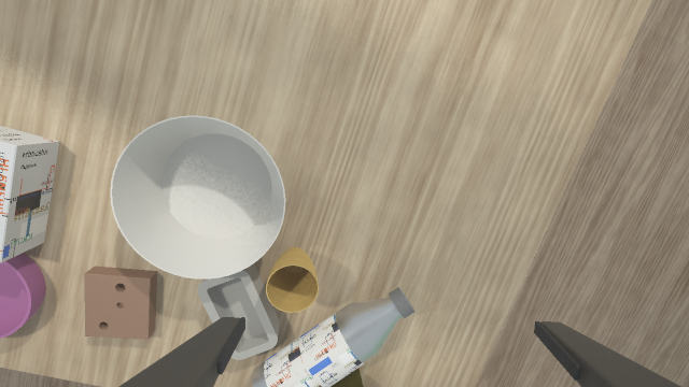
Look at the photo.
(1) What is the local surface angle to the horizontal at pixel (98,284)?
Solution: 0 deg
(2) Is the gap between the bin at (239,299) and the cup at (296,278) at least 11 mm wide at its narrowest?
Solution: Yes
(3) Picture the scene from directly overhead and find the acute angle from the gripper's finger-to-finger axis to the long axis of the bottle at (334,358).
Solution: 34 deg
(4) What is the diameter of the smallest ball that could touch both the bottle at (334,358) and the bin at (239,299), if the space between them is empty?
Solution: 11 mm
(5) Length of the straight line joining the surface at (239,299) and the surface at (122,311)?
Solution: 115 mm
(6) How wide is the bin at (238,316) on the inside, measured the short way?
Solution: 36 mm
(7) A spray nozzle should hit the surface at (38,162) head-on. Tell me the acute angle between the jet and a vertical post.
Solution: 90 deg
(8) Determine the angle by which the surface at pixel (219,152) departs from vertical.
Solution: 90 deg
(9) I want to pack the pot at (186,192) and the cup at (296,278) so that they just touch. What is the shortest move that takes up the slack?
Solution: 17 mm
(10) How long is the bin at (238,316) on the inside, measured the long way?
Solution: 79 mm
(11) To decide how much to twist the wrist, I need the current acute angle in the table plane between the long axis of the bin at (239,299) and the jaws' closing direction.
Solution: 71 deg
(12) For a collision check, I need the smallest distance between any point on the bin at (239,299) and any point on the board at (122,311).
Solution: 49 mm
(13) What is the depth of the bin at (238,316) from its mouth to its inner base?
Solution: 21 mm
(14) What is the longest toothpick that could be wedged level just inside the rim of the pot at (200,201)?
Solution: 139 mm
